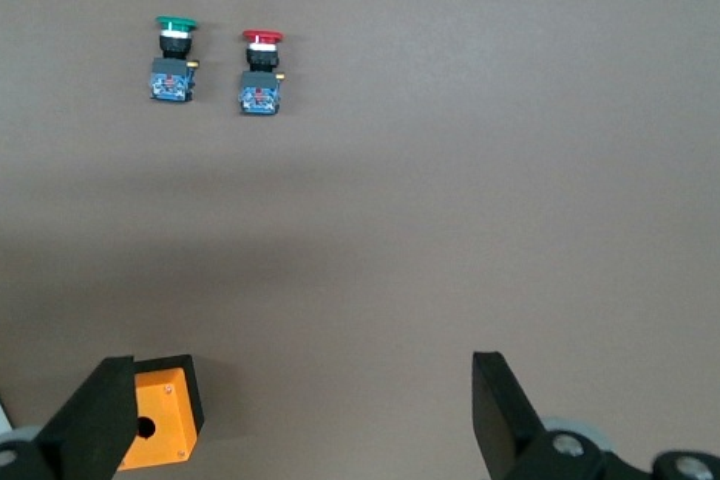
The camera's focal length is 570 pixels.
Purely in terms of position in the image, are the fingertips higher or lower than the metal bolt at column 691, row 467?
Higher.
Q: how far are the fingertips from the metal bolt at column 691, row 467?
3.9 in.
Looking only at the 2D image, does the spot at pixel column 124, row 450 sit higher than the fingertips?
No.
